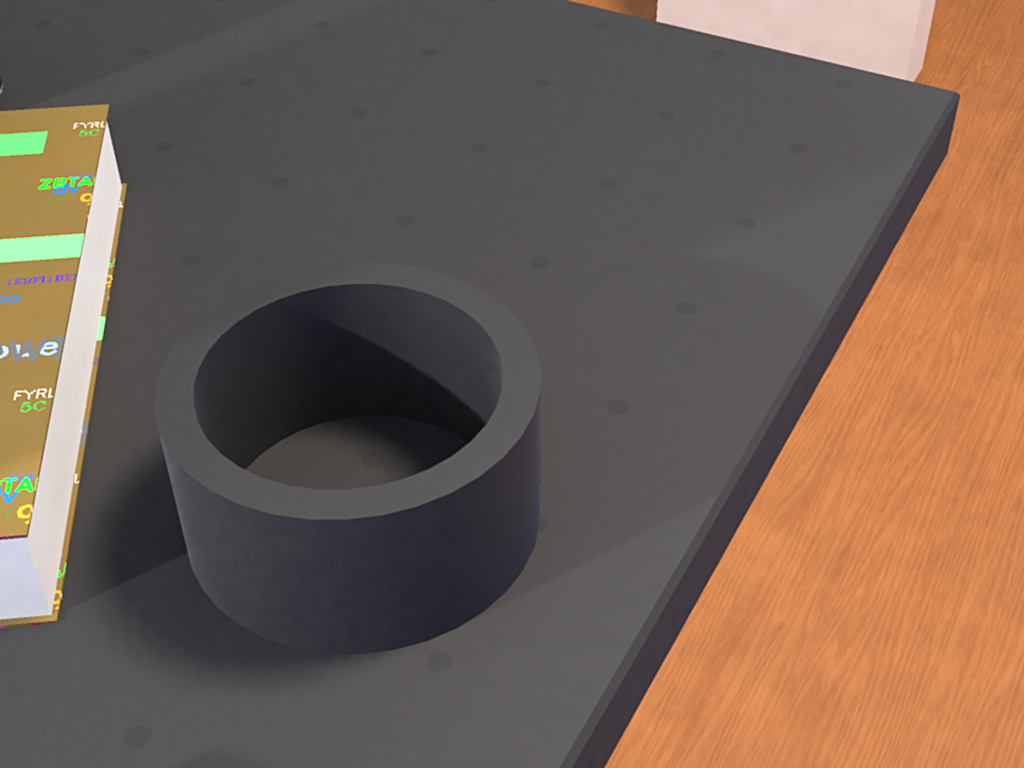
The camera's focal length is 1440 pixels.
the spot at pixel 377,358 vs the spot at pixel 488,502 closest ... The spot at pixel 488,502
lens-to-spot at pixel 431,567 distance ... 33.8 cm
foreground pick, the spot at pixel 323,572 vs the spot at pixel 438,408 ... The spot at pixel 323,572
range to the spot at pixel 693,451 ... 40.3 cm
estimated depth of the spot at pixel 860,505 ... 143.7 cm
